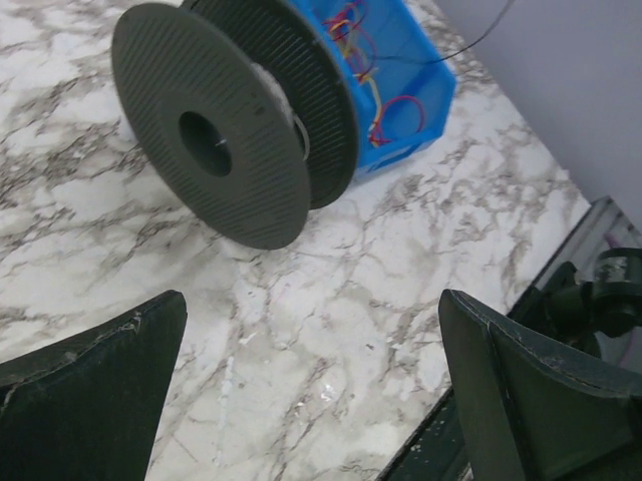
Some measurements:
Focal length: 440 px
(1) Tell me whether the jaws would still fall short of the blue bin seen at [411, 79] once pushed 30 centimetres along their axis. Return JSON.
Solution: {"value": true}
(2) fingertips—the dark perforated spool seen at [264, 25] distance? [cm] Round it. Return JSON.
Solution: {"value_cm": 23}
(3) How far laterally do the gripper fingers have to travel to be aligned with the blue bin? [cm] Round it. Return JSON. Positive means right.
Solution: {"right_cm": 10}
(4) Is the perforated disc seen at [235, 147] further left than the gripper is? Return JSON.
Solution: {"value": true}
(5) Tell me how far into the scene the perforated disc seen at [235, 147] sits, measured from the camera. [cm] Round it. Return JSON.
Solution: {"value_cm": 31}
